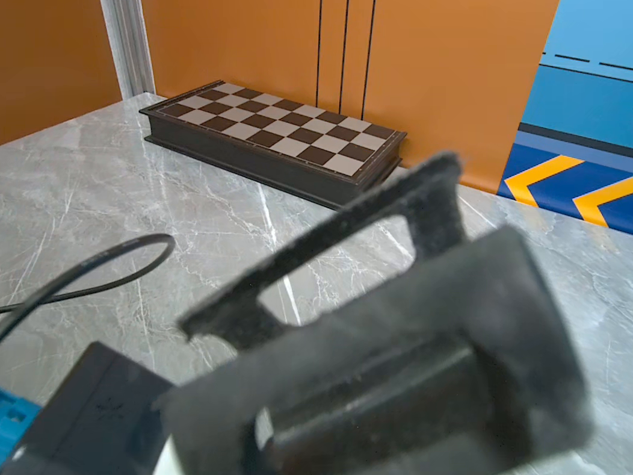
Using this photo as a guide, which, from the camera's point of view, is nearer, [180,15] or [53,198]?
[53,198]

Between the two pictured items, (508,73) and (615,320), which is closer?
(615,320)

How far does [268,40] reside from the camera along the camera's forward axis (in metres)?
0.58

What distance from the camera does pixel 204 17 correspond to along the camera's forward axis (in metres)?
0.61

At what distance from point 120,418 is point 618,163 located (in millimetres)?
543

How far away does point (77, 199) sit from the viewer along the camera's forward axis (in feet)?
1.45

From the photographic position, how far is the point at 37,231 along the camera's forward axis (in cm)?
40.0

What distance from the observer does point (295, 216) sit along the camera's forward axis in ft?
1.43

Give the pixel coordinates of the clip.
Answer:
[375,374]

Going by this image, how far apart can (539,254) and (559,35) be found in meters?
0.22

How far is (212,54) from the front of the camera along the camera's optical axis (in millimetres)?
636

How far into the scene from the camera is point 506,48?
0.44m

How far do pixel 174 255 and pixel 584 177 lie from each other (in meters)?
0.47

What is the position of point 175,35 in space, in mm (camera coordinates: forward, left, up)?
(650, 221, 300)

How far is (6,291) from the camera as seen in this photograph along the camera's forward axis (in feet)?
1.12

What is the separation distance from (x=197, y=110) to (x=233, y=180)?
126mm

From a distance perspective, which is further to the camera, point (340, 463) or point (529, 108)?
point (529, 108)

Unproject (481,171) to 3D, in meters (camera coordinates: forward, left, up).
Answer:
(0.526, -0.222, 0.083)
